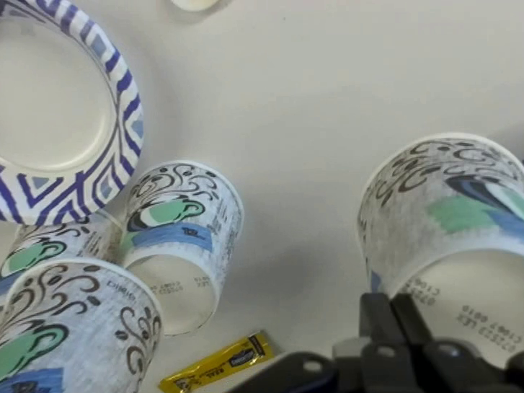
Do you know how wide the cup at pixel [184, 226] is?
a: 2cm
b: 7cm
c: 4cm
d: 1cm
b
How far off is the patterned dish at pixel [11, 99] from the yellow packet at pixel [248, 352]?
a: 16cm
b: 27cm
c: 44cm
b
